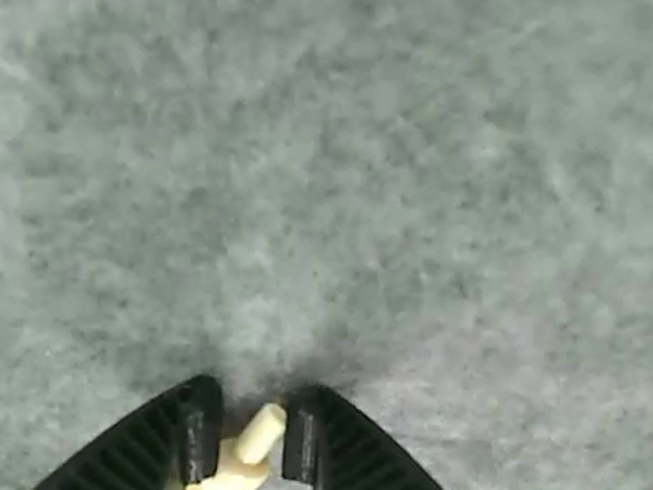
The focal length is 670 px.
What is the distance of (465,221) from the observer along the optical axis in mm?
104

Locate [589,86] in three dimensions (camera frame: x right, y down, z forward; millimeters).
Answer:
(36, -22, 97)

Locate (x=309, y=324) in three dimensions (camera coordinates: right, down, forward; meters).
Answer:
(-0.003, 0.013, 0.108)

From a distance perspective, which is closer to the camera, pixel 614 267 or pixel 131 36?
pixel 131 36

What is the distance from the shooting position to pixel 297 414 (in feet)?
0.363

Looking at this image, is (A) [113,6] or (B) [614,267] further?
(B) [614,267]

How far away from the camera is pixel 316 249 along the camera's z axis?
0.103 m

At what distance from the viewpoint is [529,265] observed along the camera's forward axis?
0.356 feet

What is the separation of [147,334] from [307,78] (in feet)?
0.152

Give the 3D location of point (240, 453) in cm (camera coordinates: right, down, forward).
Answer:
(-1.5, 3.6, 11.3)

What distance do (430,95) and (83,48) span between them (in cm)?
4.6

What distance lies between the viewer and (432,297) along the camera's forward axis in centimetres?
10.9

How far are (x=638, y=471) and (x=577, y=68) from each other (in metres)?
0.079

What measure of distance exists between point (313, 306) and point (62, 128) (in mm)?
45

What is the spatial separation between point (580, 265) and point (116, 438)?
7.8 cm

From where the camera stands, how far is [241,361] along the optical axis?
0.109 meters

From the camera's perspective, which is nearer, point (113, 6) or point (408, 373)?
point (113, 6)

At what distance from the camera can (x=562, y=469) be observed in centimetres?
12.8

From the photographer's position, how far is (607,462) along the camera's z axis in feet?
0.420

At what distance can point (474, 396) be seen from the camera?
0.118m
